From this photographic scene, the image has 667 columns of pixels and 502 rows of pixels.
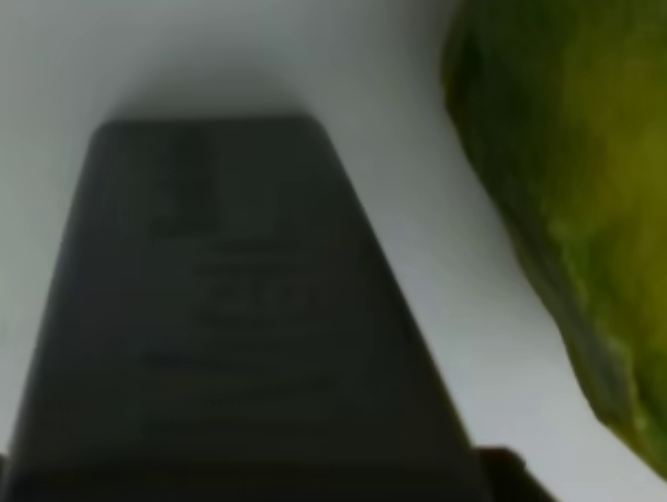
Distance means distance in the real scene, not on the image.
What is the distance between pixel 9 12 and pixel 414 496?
0.082m

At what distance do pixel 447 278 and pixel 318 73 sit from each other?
0.114 ft

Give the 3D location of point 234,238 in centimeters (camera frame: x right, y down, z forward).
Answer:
(-1.0, -0.1, 13.8)

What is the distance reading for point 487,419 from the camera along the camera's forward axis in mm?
190

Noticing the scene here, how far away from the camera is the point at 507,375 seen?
0.619 ft

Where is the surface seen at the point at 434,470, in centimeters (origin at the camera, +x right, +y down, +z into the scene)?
(0.7, 1.6, 10.1)

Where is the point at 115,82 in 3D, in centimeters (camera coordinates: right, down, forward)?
(-2.6, -2.0, 16.0)

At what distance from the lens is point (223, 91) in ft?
0.537

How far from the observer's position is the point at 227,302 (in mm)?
125

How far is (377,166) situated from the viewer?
0.172m

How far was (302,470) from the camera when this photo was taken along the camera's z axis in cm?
10.1

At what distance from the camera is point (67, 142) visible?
162 mm

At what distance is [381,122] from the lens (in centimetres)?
17.0

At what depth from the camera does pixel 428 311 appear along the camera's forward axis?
0.600 feet

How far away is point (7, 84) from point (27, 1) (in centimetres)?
1.1
